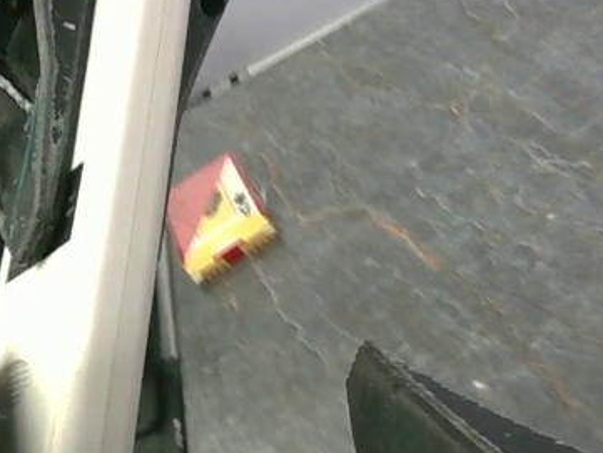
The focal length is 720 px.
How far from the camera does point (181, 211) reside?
52.3cm

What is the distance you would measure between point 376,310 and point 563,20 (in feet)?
0.793

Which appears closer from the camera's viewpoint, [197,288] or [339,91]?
[197,288]

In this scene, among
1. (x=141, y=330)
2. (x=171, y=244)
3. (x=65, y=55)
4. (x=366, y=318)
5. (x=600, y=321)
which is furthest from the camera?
(x=171, y=244)

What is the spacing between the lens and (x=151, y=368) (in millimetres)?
450

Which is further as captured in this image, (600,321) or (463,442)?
(600,321)

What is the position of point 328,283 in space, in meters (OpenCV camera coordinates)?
(0.014, 0.035, 0.446)

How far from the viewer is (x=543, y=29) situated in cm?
51.8

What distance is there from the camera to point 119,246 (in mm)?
125

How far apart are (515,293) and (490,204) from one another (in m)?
0.065

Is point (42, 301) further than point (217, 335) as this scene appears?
No

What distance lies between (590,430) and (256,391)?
0.170 metres

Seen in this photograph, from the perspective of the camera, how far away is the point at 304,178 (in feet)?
1.707

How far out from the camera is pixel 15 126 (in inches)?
6.51

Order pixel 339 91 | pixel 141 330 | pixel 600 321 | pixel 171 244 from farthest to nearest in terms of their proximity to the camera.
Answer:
pixel 339 91
pixel 171 244
pixel 600 321
pixel 141 330

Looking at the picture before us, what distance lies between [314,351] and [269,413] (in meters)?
0.044

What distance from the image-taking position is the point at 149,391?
436mm

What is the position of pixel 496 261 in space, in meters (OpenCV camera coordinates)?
(0.102, 0.020, 0.408)

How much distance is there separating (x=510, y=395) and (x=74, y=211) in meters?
0.273

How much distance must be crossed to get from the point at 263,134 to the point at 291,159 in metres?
0.049

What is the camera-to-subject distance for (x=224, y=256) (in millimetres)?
483

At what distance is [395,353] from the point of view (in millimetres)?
393

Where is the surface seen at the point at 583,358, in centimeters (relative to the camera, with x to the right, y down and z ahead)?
(12.7, 6.1, 35.2)
